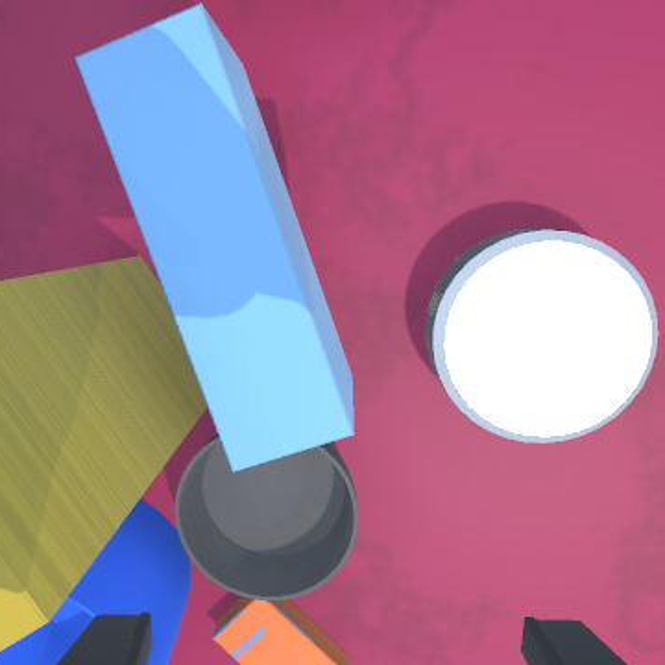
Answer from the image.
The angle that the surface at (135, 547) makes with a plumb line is 2 degrees.
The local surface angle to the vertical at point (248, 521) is 90 degrees.
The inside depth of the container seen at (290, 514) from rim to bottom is 1.1 inches.
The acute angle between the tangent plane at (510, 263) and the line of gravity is 89 degrees.
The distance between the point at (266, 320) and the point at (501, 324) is 3.9 inches.
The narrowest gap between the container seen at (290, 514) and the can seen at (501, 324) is 2.1 inches.
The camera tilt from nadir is 10 degrees.
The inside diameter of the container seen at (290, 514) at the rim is 3.0 inches.
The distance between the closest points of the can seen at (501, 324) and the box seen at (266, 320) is 1.4 inches.
